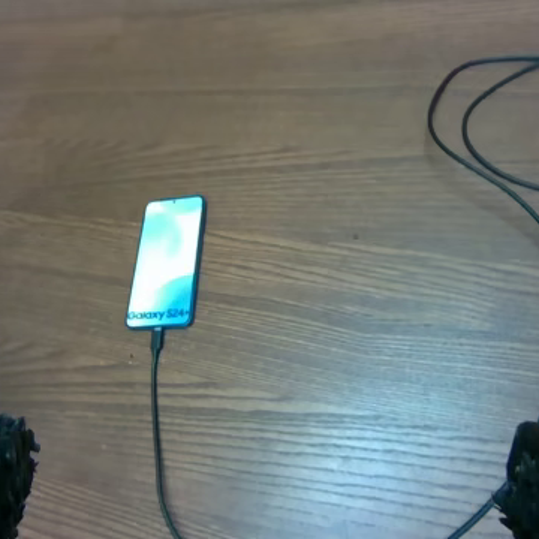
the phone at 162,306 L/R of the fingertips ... left
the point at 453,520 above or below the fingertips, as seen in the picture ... below
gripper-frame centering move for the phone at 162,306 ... 0.122 meters to the left, then 0.179 meters down
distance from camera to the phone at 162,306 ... 0.512 meters
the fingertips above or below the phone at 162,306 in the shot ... below
